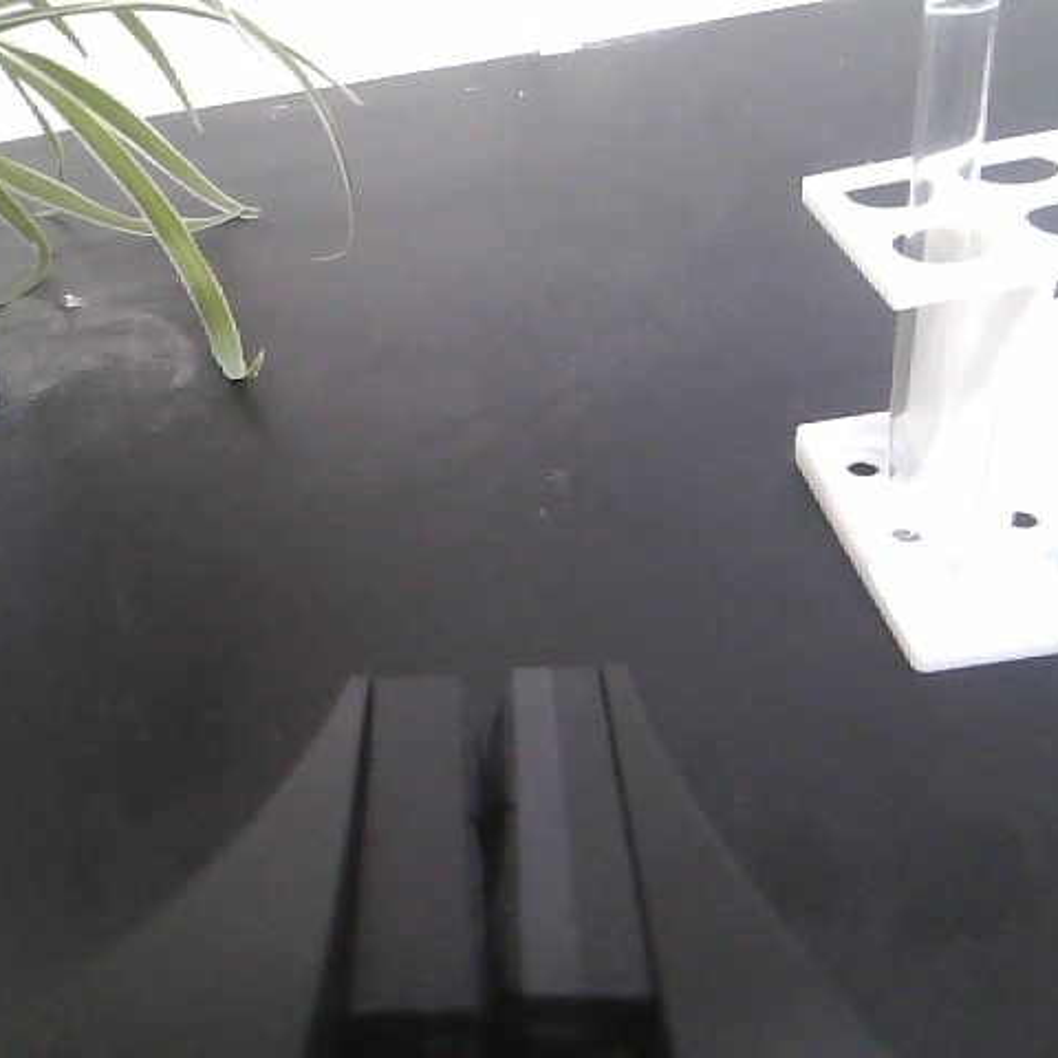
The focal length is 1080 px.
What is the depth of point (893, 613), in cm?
29.0
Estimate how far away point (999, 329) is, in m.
0.27
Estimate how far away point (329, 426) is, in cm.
41.0
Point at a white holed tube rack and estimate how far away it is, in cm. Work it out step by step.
Location: (1017, 512)
Edge pixels: (1002, 142), (1002, 660)
Size in the image = 660 − 142 = 518 px
True size ≈ 14.1 cm
Depth = focal length × true size / size in the image = 1080 × 14.1 / 518 = 29.4 cm
